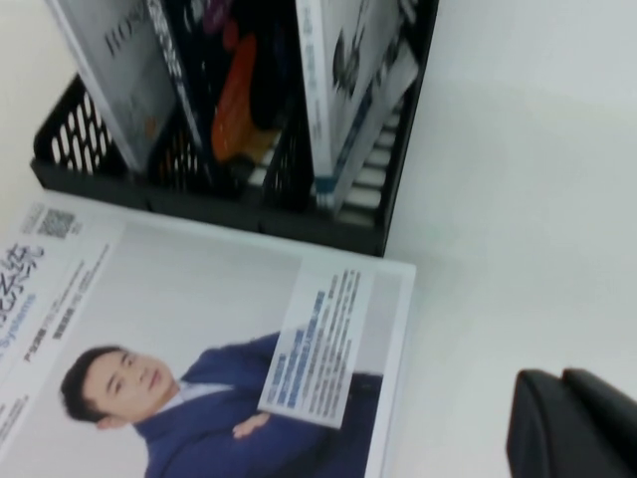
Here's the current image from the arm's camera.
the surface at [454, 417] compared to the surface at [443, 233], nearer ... the surface at [454, 417]
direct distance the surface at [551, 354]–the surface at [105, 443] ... 30 centimetres
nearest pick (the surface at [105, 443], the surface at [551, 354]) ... the surface at [105, 443]
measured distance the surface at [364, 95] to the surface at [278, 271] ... 16 centimetres
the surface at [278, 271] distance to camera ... 40 centimetres
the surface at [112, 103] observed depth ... 41 centimetres
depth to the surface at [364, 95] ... 46 centimetres
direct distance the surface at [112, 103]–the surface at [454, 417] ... 31 centimetres
